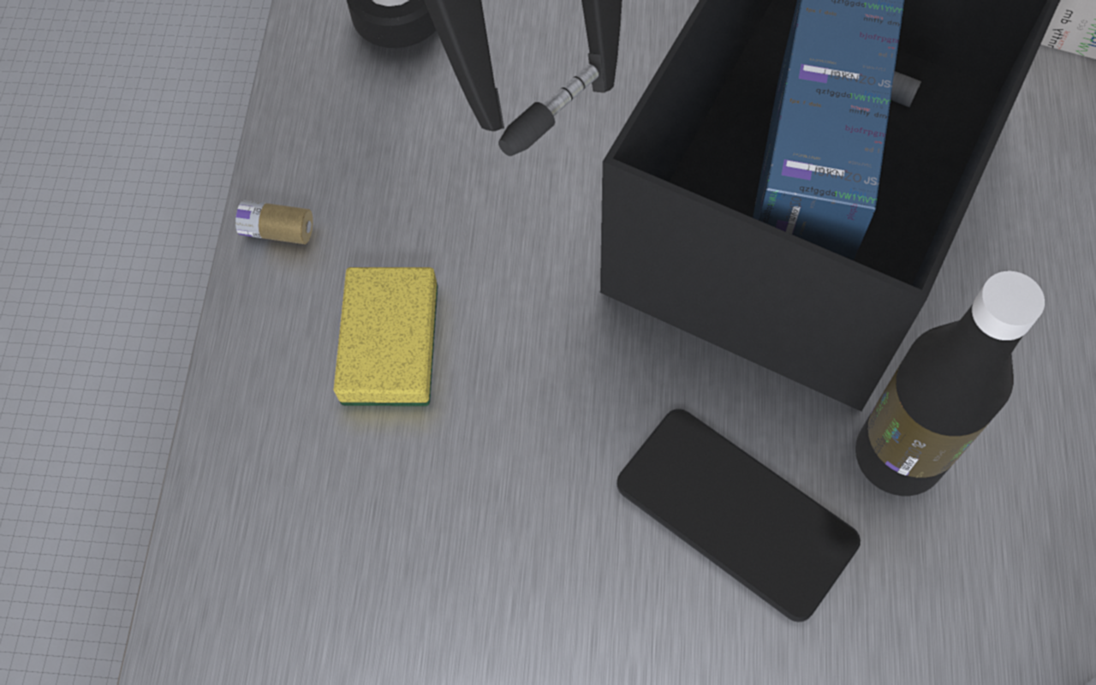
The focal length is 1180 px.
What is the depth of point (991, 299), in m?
0.58
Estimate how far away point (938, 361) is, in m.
0.64
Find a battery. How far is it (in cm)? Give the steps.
Location: (274, 222)
Edge pixels: (236, 216), (312, 227)
Span in the image = √((312 - 236)² + (227 - 216)²) = 77 px
True span ≈ 5.5 cm
Depth = focal length · true span / span in the image = 1180 · 5.5 / 77 = 84.3 cm
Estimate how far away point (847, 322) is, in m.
0.71
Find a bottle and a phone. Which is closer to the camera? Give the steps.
Bottle: at (948, 389), depth ≈ 63.9 cm
Phone: at (739, 514), depth ≈ 76.7 cm
Compare the depths: 63.9 < 76.7
Closer: bottle
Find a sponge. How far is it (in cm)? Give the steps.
Location: (386, 336)
Edge pixels: (381, 405), (390, 267)
Span in the image = √((390 - 381)² + (405 - 267)²) = 138 px
True span ≈ 9.9 cm
Depth = focal length · true span / span in the image = 1180 · 9.9 / 138 = 84.7 cm
